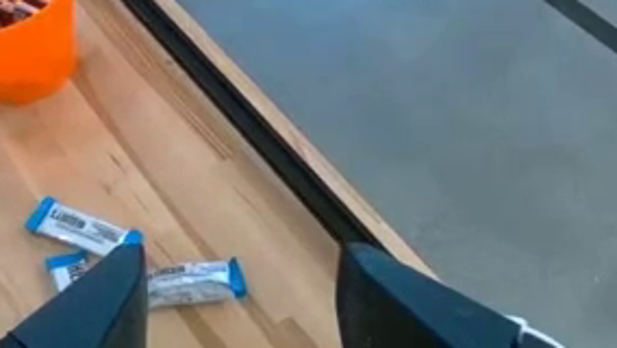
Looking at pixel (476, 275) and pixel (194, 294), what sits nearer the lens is pixel (194, 294).
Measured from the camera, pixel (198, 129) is 64 centimeters away.
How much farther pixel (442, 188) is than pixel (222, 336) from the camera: 113 centimeters.
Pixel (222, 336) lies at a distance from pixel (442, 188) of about 119 centimeters.
